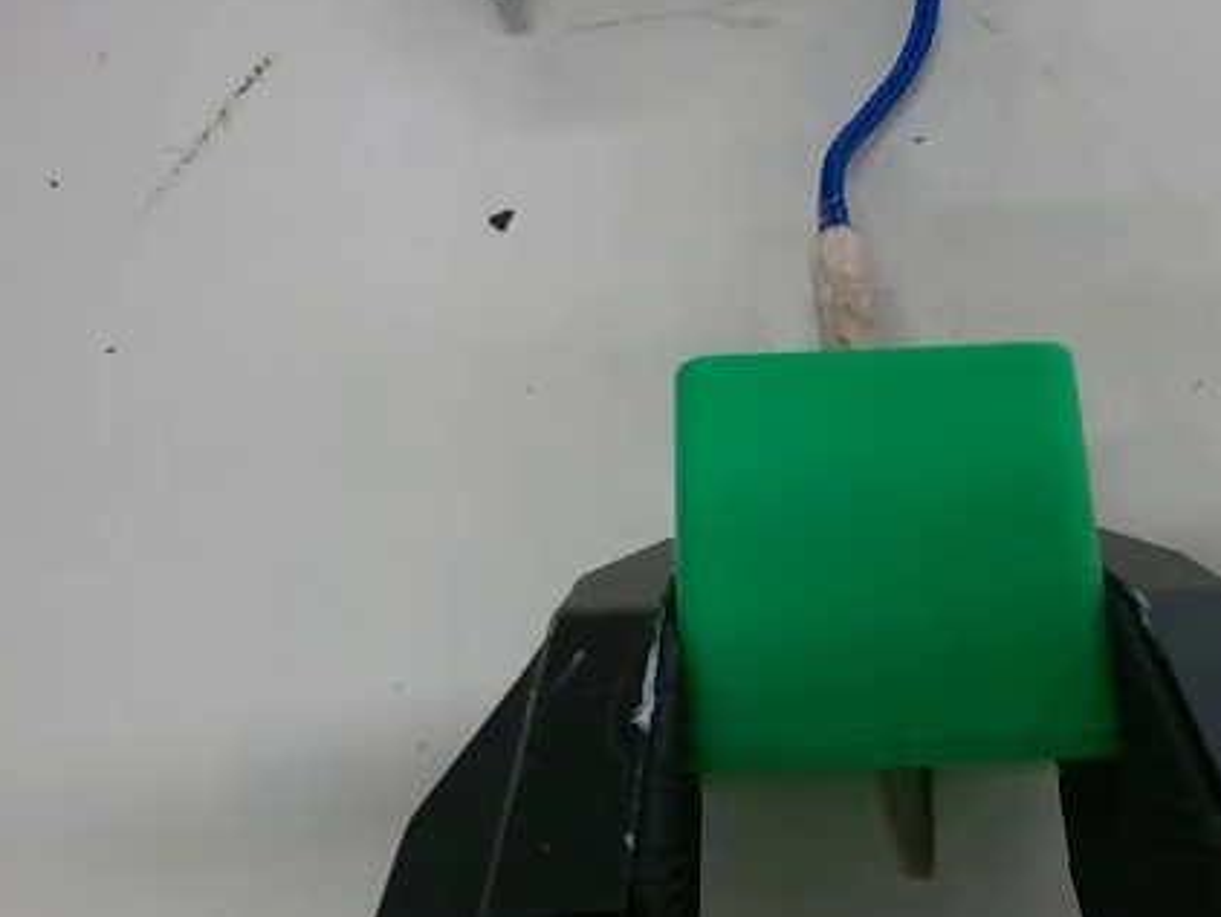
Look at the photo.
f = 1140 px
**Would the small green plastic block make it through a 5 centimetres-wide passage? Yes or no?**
yes

